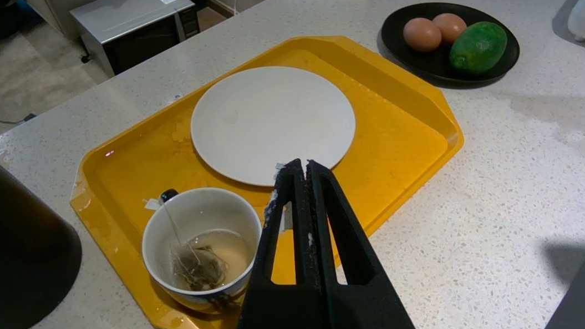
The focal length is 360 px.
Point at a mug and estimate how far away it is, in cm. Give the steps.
Location: (205, 209)
Opposite edges: (182, 304), (215, 188)
Size in pixels = sqrt((215 - 182)**2 + (304 - 188)**2) = 121 px
Real size ~ 9.4 cm
Depth = focal length * real size / size in pixels = 360 * 9.4 / 121 = 28.0 cm
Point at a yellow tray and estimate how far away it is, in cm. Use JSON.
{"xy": [146, 162], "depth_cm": 43.7}
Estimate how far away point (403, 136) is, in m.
0.462
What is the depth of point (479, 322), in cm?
33.2
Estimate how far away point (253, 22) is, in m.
0.613
